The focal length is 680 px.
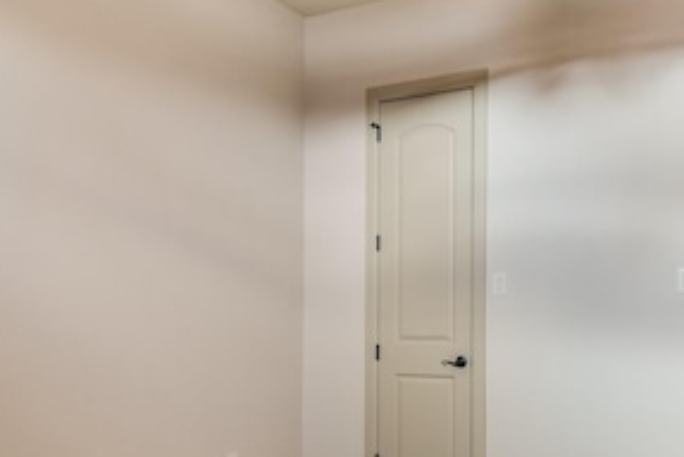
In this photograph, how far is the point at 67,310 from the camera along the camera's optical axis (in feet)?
9.97

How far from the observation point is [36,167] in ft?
9.91

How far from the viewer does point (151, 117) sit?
3.48m

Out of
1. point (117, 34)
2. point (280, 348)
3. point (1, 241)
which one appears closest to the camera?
point (1, 241)

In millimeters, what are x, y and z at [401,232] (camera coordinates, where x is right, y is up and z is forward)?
(360, -33, 3954)

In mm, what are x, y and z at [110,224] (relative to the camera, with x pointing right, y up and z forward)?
(-980, -10, 3253)

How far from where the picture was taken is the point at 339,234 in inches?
164

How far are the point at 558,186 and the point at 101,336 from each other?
7.37 ft

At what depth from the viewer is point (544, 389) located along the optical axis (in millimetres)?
3304

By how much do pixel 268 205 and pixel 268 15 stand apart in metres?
1.08

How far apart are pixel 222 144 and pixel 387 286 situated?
1.16 meters

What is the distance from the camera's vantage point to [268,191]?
4.08 metres

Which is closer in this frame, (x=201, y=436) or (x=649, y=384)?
(x=649, y=384)

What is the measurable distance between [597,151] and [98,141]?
2276mm

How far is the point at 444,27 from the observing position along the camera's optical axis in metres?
3.93

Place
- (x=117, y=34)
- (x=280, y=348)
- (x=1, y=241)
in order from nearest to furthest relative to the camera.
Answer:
(x=1, y=241) < (x=117, y=34) < (x=280, y=348)

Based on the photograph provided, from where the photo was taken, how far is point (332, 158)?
4.26 meters

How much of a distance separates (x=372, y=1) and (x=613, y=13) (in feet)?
4.70

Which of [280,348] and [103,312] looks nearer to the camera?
[103,312]

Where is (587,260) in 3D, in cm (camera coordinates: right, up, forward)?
(122, -16, 325)

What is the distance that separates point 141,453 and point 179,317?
661mm

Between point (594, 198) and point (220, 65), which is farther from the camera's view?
point (220, 65)

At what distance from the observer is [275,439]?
3.93 m
